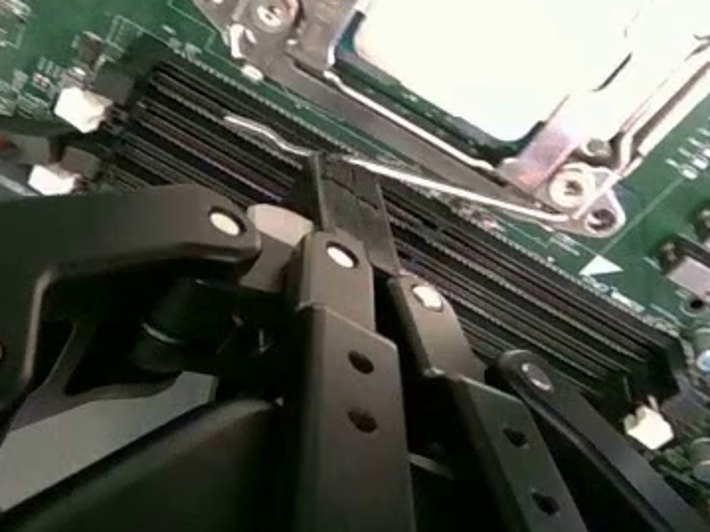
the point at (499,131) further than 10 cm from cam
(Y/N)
Y.
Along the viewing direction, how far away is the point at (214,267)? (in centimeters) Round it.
11 cm.
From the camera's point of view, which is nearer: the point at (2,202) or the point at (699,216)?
The point at (2,202), I think.
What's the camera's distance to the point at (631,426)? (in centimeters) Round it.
That's 18 cm.
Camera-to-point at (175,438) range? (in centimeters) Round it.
Close to 8 cm.
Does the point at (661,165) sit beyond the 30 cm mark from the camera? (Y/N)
N.
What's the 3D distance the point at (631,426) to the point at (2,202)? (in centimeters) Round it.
roughly 14 cm
